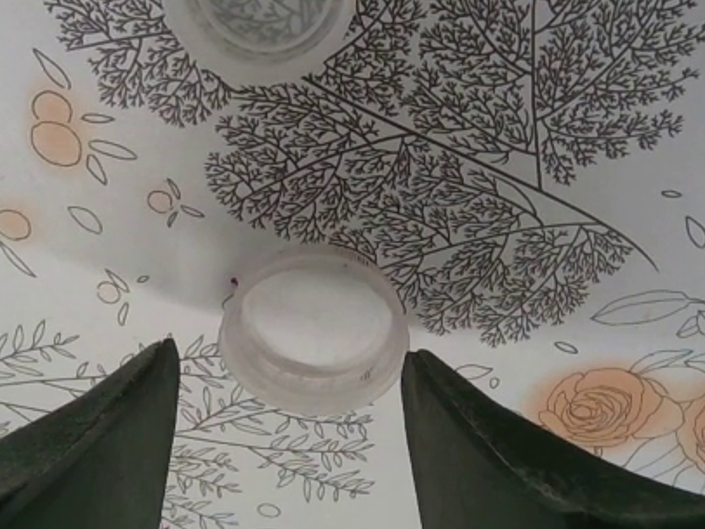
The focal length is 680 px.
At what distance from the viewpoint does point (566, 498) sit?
0.229 ft

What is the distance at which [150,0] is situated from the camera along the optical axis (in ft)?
0.409

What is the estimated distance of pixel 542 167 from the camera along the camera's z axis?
0.141m

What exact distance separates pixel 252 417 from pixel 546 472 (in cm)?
10.8

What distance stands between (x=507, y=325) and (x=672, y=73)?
2.45 inches

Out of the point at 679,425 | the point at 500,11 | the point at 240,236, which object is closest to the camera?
the point at 500,11

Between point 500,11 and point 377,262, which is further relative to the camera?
point 377,262

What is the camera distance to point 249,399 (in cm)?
17.3

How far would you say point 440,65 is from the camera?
131 mm

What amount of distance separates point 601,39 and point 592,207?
34 millimetres

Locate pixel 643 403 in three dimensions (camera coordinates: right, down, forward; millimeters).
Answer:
(71, 34, 173)

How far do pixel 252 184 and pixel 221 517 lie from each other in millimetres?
108

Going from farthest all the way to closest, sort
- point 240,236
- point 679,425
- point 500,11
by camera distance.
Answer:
point 679,425 > point 240,236 > point 500,11

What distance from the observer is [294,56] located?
0.129 metres

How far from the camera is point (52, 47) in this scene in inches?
5.07

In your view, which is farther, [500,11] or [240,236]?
[240,236]

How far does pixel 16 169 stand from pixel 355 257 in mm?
76

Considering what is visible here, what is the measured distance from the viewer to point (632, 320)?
0.160 meters

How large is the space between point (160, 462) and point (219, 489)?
6.9 centimetres

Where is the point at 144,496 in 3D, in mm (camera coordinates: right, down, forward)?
(-36, 40, 114)

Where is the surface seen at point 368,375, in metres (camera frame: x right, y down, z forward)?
(0.004, 0.027, 0.166)

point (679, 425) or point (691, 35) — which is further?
point (679, 425)

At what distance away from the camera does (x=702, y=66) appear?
131 millimetres
